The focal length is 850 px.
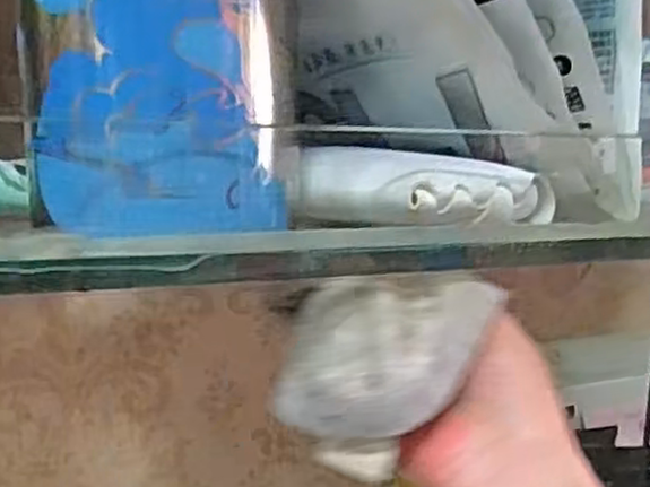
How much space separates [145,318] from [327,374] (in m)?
0.235

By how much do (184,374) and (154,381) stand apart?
1.9 centimetres

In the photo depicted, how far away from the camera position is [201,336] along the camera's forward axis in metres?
0.529

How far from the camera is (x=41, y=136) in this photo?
0.932 ft

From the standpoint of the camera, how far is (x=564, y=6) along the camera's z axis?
0.347 meters

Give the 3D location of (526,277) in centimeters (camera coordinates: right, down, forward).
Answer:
(15.2, 2.6, 62.9)

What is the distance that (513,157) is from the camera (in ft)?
1.110

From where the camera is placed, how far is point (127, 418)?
1.702 feet

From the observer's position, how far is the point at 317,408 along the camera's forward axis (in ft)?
1.001

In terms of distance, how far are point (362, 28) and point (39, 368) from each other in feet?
0.948

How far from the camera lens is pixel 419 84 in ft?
1.086

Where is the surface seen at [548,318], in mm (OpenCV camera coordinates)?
(174, 58, 645)

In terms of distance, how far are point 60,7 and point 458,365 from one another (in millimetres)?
172

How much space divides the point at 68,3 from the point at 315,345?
0.137m

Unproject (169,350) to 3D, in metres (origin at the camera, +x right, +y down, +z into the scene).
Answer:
(-0.095, 0.067, 0.523)

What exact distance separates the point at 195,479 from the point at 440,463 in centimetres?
29.1

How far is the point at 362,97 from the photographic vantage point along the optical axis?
0.358 meters

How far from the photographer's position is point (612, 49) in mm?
365
